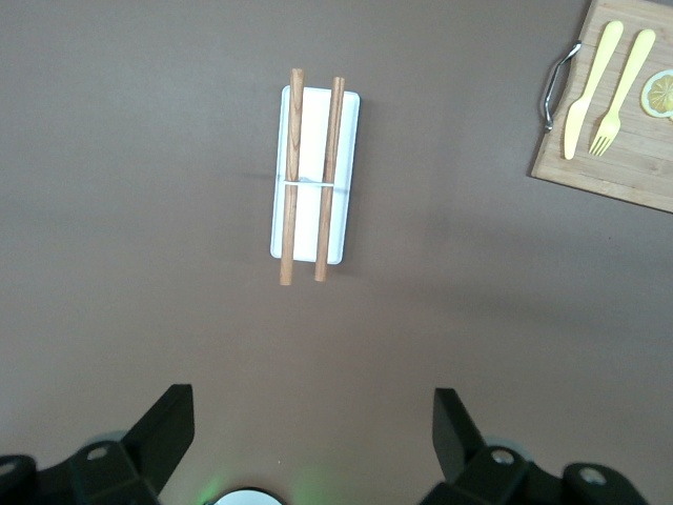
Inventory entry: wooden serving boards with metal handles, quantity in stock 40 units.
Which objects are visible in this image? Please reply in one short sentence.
The image shows a pale rectangular object with two wooden sticks, a wooden board with a metal handle, a yellow knife, a yellow fork, a citrus slice, black gripper parts and a white rounded object at the bottom edge.
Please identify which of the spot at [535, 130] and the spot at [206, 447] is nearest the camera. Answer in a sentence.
Comparing how far the spot at [535, 130] and the spot at [206, 447] are from the camera, the nearer is the spot at [535, 130].
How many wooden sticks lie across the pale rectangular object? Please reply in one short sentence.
There are two wooden sticks.
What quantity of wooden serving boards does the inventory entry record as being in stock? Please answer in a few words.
40 units
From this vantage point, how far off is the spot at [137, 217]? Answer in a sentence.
From the look of it, the spot at [137, 217] is 60.1 centimetres from the camera.
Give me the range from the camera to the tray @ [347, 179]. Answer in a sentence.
The tray @ [347, 179] lies at roughly 57.9 centimetres from the camera.
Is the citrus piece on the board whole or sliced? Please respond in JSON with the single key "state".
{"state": "sliced"}
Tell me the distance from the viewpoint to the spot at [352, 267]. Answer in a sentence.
Relative to the camera, the spot at [352, 267] sits at a depth of 61.4 centimetres.
